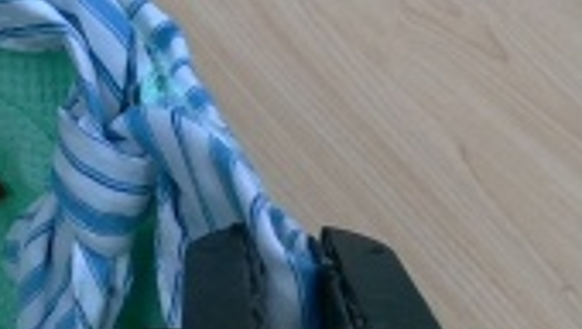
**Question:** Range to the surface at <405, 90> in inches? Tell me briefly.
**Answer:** The surface at <405, 90> is at a depth of 10.7 inches.

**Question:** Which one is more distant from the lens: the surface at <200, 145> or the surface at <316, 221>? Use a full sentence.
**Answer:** From the camera's viewpoint, the farther of the surface at <200, 145> and the surface at <316, 221> is the surface at <316, 221>.

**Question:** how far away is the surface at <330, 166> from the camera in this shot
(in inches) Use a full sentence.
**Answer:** Seen from the camera, the surface at <330, 166> lies at a depth of 9.5 inches.

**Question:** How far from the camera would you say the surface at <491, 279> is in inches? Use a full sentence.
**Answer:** The distance from the camera to the surface at <491, 279> is 9.2 inches.

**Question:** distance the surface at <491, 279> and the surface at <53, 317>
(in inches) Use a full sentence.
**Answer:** The direct distance between the surface at <491, 279> and the surface at <53, 317> works out to 6.1 inches.

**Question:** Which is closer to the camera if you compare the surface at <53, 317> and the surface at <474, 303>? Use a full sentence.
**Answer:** Of the surface at <474, 303> and the surface at <53, 317>, the one nearer the lens is the surface at <53, 317>.

